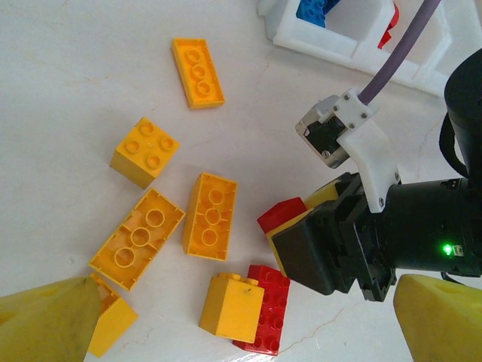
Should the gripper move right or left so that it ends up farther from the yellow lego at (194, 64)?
right
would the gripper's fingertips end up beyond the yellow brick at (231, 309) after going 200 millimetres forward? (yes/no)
yes
